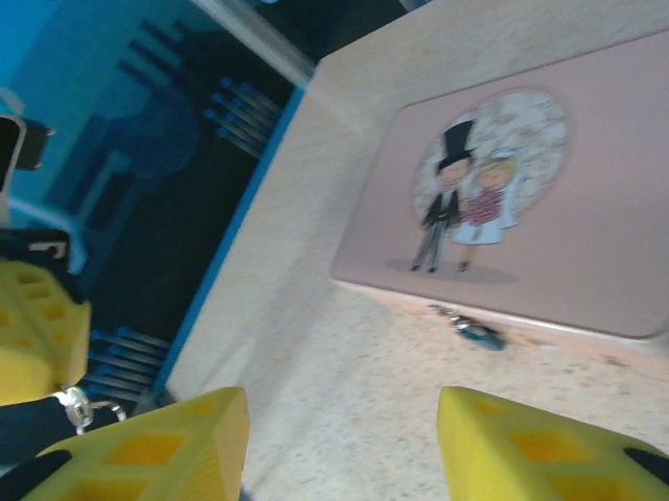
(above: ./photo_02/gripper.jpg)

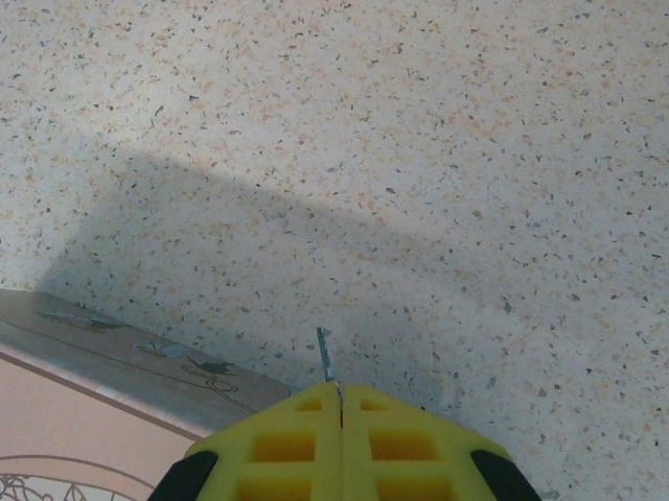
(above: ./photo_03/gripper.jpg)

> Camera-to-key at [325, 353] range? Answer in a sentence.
The key at [325, 353] has a depth from the camera of 175 mm.
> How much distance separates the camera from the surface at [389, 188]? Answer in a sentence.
The image puts the surface at [389, 188] at a depth of 187 mm.
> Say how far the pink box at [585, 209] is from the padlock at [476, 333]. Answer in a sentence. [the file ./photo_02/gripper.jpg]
The straight-line distance between the pink box at [585, 209] and the padlock at [476, 333] is 105 mm.
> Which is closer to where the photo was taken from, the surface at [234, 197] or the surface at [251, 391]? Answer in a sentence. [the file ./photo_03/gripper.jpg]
The surface at [234, 197] and the surface at [251, 391] differ in depth, and the closer of them is the surface at [251, 391].
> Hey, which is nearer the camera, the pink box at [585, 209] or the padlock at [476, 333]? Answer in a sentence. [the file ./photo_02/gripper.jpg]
In the depth comparison of the pink box at [585, 209] and the padlock at [476, 333], the closer one is the pink box.
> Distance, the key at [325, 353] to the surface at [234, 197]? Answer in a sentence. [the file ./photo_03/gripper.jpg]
A string stretched from the key at [325, 353] to the surface at [234, 197] would measure 84 mm.
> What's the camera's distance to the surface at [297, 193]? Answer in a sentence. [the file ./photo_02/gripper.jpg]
The surface at [297, 193] appears at a camera distance of 660 mm.
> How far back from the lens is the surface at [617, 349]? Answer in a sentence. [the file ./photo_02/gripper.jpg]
The z-distance from the camera to the surface at [617, 349] is 186 mm.
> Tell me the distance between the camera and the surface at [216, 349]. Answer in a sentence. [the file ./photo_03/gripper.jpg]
The surface at [216, 349] sits 182 mm from the camera.
